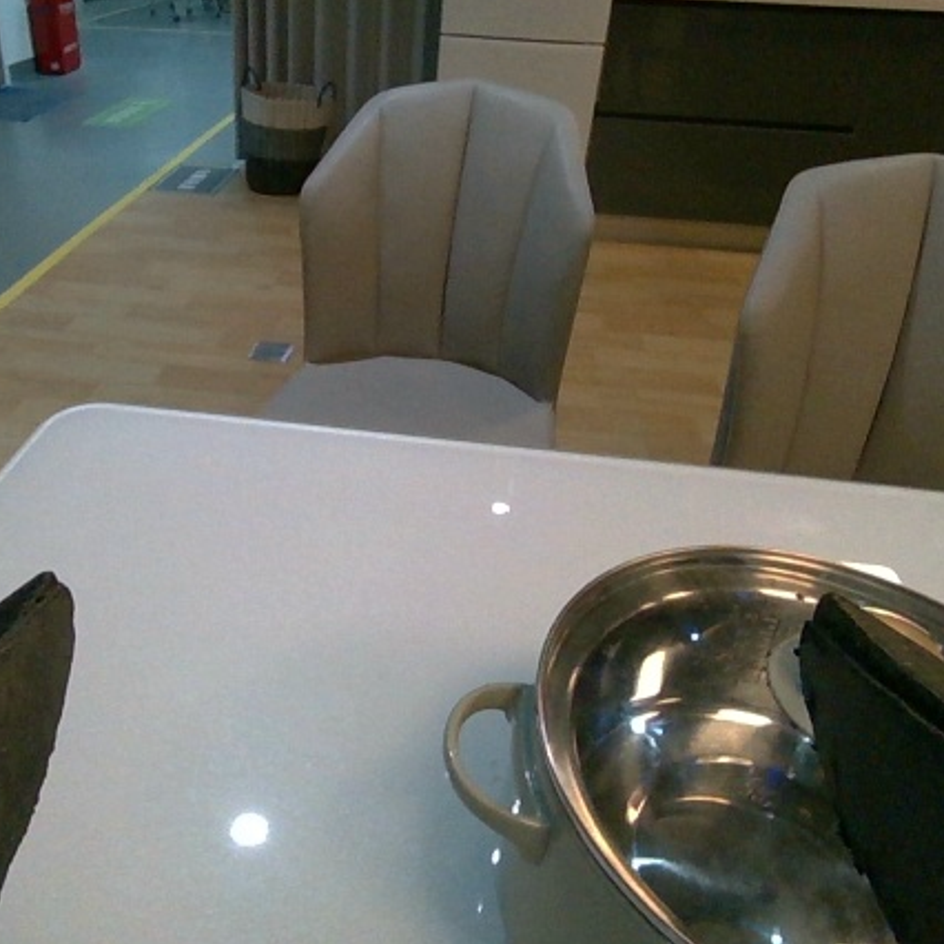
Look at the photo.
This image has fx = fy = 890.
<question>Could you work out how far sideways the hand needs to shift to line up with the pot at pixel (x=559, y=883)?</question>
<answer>Right by 6.9 cm</answer>
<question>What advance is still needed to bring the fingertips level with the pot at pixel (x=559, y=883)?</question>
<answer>Approximately 12.3 cm</answer>
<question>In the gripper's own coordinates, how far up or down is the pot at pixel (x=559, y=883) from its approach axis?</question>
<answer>Down by 24.5 cm</answer>
